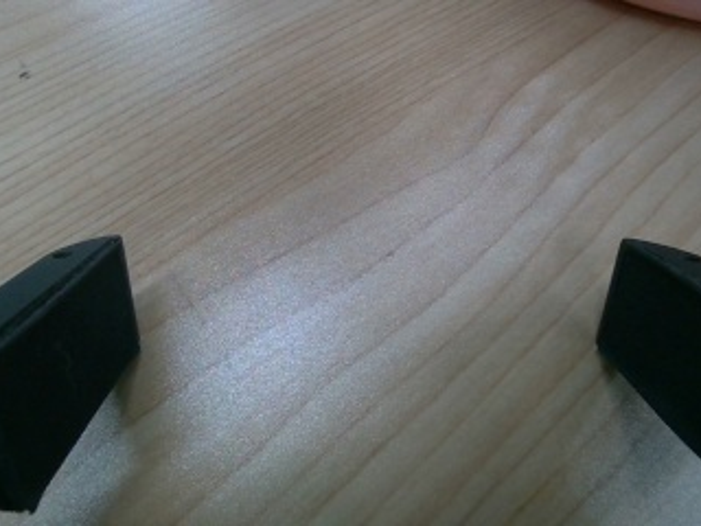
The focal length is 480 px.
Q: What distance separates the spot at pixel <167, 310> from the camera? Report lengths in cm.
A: Roughly 9.9 centimetres from the viewpoint.
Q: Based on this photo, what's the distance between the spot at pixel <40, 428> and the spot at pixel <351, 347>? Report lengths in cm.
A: Looks like 5.5 centimetres.
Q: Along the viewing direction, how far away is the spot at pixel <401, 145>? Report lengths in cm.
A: I'd say 11.9 centimetres.
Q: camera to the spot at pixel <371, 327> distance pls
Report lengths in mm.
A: 100 millimetres, roughly.
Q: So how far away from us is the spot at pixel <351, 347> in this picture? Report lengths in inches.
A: Close to 3.9 inches.
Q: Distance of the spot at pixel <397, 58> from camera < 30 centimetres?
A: Yep.
